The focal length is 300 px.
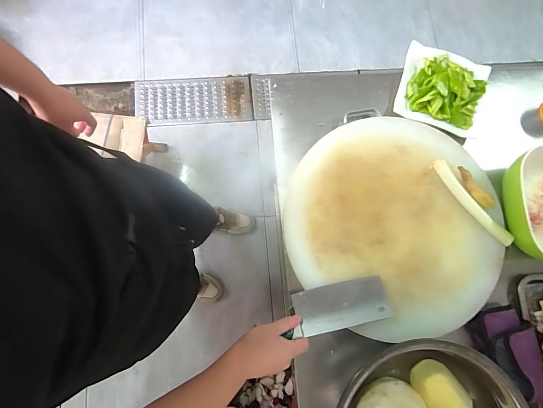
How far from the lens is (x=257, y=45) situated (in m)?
1.640

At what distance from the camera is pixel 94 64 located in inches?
63.45

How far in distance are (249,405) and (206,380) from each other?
0.883 m

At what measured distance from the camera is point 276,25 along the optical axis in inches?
64.88

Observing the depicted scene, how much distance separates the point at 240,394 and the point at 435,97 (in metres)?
1.207

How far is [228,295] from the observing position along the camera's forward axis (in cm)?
139.0

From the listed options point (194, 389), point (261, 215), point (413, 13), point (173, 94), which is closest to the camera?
point (194, 389)

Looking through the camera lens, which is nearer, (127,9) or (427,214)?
(427,214)

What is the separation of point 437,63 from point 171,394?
0.859m

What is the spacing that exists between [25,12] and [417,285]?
7.679 ft

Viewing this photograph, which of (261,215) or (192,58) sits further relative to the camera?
(192,58)

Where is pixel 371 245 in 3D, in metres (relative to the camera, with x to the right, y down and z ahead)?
(0.206, 0.085, 0.621)

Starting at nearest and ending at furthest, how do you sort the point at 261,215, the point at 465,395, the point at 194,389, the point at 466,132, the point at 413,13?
the point at 194,389 < the point at 465,395 < the point at 466,132 < the point at 261,215 < the point at 413,13

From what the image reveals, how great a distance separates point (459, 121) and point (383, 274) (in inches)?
16.00

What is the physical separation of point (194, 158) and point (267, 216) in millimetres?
476

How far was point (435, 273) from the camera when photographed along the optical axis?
0.612 m

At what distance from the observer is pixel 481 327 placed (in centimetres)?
62.7

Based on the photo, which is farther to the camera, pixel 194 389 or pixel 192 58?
pixel 192 58

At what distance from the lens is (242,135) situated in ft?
5.081

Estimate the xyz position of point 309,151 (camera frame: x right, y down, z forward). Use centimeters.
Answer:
(8.3, -11.5, 65.8)

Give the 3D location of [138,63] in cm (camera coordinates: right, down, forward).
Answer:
(-71.2, -74.9, 161.0)

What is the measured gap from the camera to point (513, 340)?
0.596 m

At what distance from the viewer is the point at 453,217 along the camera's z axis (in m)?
0.637
